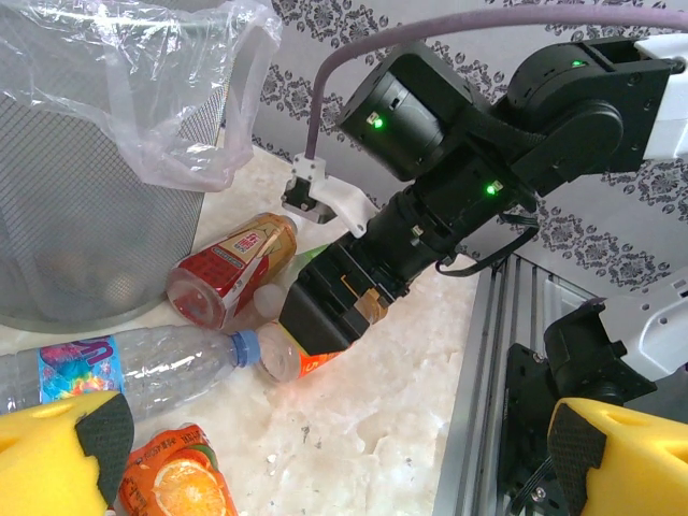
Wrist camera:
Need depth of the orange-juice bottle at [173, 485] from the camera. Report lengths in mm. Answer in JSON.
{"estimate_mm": 261}
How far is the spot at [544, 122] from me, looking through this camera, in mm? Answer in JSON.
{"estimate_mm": 231}
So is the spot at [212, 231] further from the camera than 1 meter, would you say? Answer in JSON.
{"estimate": false}
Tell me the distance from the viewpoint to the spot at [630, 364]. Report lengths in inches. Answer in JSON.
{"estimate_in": 13.7}
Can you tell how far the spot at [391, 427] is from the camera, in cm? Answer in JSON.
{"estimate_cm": 40.7}
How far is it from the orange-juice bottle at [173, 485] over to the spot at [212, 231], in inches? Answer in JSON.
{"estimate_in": 12.5}
